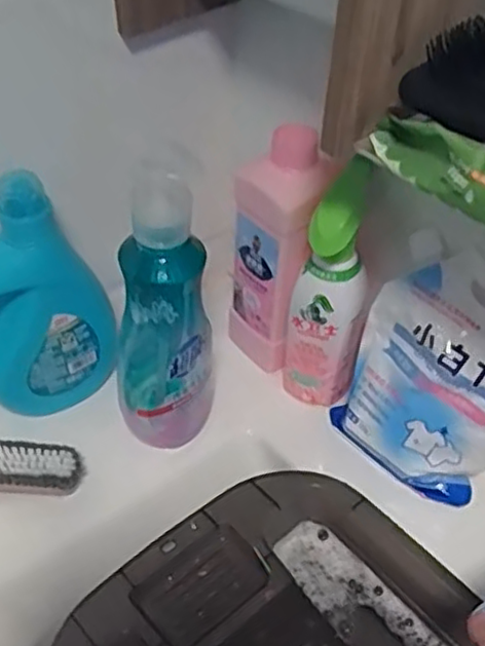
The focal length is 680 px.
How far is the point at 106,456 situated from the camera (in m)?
0.662

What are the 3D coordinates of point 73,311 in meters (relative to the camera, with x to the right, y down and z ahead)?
(-0.156, -0.007, 0.632)

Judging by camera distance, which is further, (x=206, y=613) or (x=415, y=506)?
(x=415, y=506)

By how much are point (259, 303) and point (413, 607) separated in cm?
32.4

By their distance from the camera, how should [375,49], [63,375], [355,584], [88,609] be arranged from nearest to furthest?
[375,49]
[88,609]
[355,584]
[63,375]

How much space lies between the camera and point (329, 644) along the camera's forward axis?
0.550m

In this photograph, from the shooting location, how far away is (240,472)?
634 millimetres

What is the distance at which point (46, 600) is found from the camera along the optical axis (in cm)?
56.4

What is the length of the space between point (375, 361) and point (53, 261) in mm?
302

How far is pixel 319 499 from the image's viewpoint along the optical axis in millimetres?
625

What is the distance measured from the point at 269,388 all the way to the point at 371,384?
131 millimetres

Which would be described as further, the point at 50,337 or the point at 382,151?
the point at 50,337

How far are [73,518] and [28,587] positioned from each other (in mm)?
77

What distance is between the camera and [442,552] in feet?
2.002

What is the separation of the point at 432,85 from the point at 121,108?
1.283ft

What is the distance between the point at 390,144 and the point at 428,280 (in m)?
0.167

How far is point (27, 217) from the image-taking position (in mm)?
571

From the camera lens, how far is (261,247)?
25.83 inches

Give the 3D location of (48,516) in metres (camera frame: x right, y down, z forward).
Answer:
(-0.184, 0.184, 0.618)

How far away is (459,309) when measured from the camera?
22.53 inches

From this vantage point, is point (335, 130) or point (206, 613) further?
point (206, 613)

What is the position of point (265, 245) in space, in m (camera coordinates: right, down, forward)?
(0.020, -0.066, 0.653)

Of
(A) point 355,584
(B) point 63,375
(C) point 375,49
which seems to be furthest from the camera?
(B) point 63,375
